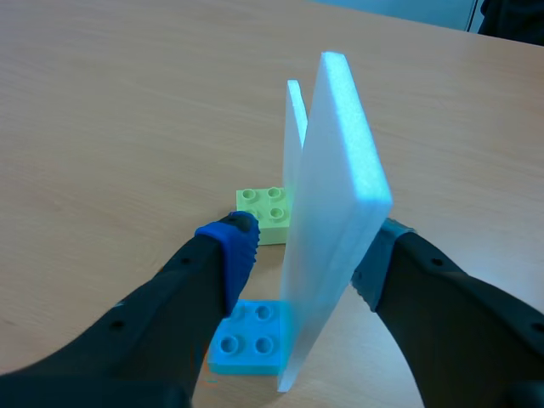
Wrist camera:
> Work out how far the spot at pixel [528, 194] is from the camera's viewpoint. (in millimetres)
approx. 256 millimetres
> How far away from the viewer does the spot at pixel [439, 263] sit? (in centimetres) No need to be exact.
approx. 10 centimetres
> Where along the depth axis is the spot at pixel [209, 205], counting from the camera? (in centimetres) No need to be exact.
approx. 23 centimetres
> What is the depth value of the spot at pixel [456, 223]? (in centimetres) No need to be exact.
approx. 23 centimetres
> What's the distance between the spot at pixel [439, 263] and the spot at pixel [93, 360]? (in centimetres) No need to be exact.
approx. 9 centimetres
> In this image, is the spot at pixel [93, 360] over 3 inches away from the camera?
no
